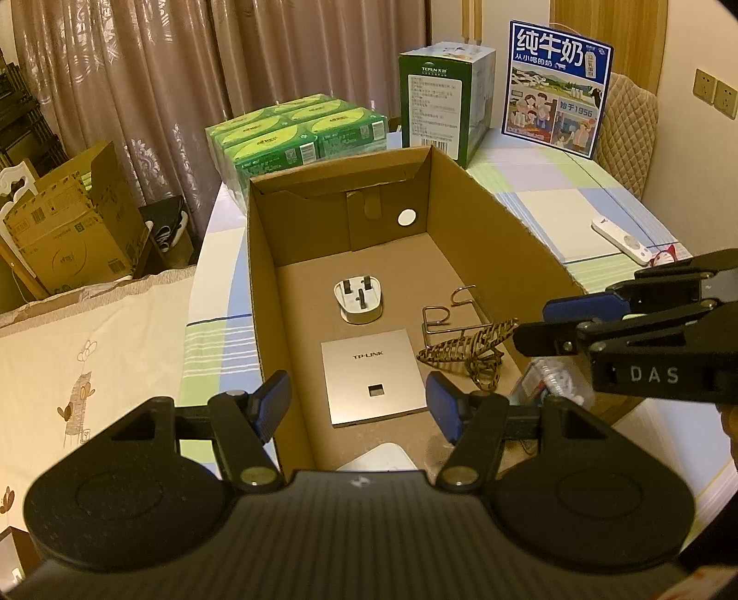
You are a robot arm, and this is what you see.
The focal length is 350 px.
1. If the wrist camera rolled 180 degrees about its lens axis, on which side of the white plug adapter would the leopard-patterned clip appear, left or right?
left
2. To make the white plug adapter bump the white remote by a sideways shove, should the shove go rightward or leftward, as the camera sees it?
rightward
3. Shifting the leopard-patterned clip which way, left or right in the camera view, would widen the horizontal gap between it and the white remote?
left
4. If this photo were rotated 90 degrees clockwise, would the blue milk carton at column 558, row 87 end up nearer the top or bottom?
bottom
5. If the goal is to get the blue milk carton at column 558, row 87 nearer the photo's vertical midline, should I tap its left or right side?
right
